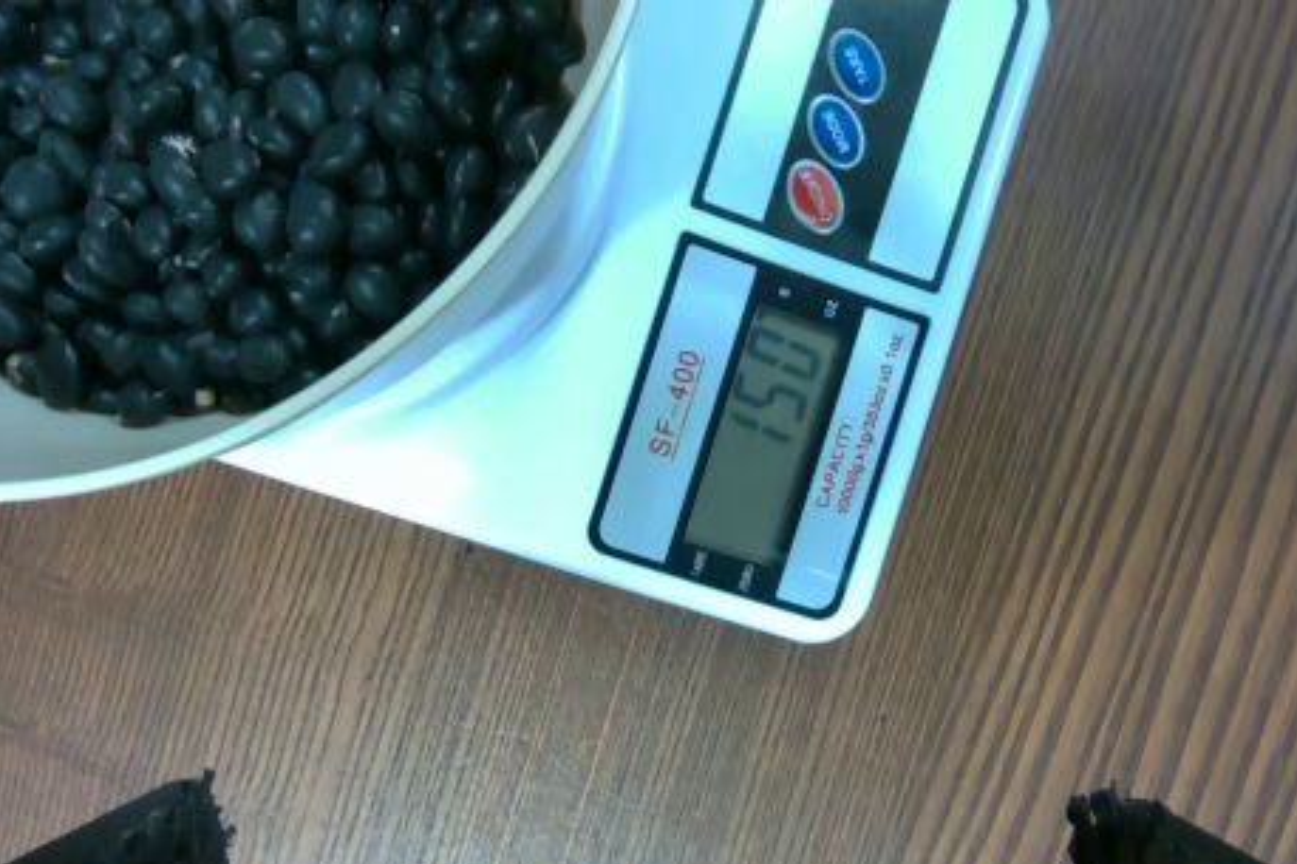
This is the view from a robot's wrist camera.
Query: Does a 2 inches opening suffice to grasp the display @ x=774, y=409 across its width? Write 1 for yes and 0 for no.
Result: 1
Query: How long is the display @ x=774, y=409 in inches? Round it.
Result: 2
